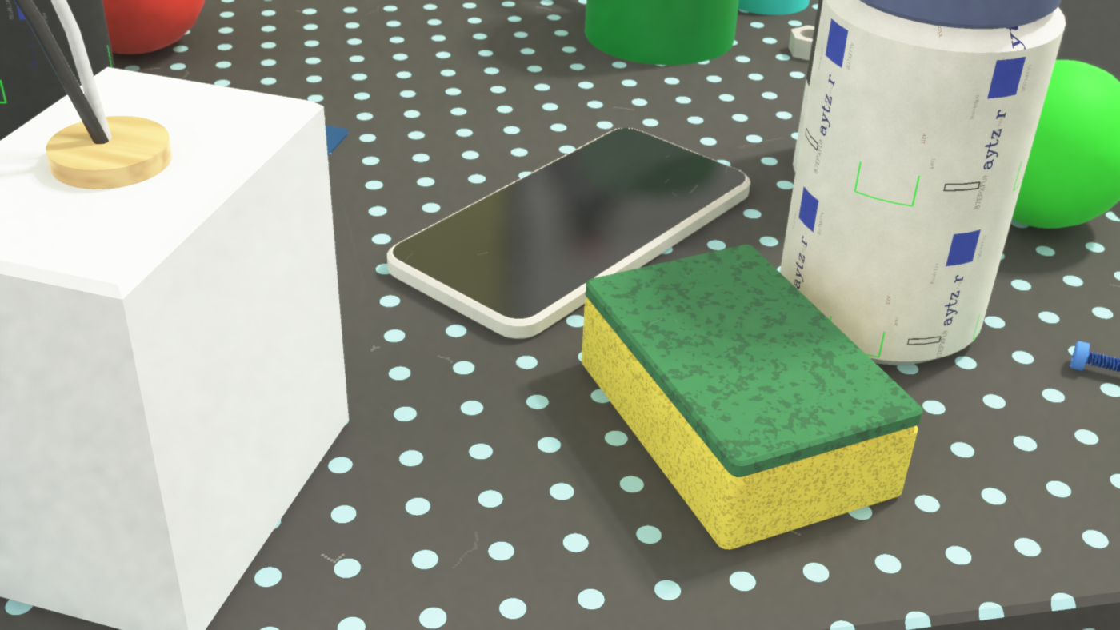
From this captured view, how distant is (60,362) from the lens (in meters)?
0.274

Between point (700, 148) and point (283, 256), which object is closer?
point (283, 256)

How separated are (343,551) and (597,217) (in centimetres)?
18.7

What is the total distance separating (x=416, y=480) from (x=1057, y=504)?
0.190 m

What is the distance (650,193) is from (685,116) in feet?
0.297

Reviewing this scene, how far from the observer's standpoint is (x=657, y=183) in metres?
0.512

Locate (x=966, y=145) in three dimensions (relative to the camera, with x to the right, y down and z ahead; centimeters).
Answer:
(12.1, -5.0, 37.6)

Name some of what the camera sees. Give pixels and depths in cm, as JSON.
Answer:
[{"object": "sponge", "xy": [746, 393], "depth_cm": 36.0}]

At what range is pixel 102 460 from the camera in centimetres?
28.8

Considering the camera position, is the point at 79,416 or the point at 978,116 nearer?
the point at 79,416

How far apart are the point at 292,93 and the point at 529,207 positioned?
15.9 centimetres

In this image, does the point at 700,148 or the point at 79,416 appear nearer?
the point at 79,416

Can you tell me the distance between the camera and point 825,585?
13.65 inches

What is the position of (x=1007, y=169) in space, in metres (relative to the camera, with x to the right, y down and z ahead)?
(0.137, -0.045, 0.388)

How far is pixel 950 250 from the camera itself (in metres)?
0.398

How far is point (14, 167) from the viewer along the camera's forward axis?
29.7 centimetres

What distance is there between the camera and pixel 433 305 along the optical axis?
450 mm

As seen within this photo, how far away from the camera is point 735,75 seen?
62.0 centimetres
